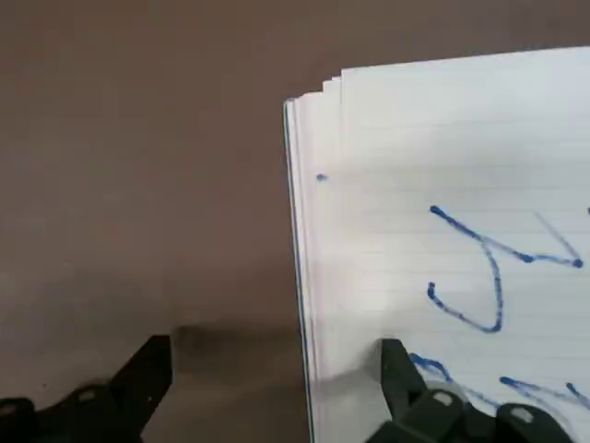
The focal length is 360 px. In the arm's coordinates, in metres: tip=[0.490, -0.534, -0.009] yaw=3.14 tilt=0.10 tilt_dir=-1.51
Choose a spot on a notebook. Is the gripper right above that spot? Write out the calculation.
Notebook: pixel (439, 174)
Where the gripper would land: (277, 342)
Offset right in the image ≈ 0.063 m
Offset up in the image ≈ 0.070 m
Image right, in the arm's axes = (cos(yaw), sin(yaw)) = (cos(3.14), sin(3.14)) = (-1.000, 0.002)
Image up, in the arm's axes = (-sin(yaw), cos(yaw)) = (-0.002, -1.000)
Move = offset right × image right + offset up × image up = 0.063 × (-1.000, 0.002) + 0.070 × (-0.002, -1.000) = (-0.063, -0.070) m
New position = tip + move = (0.490, -0.534) + (-0.063, -0.070) = (0.427, -0.604) m
Length of the move = √((-0.063)² + (-0.070)²) = 0.094 m
Lined up (within 0.02 m)? 0.094 ≥ 0.02, so no
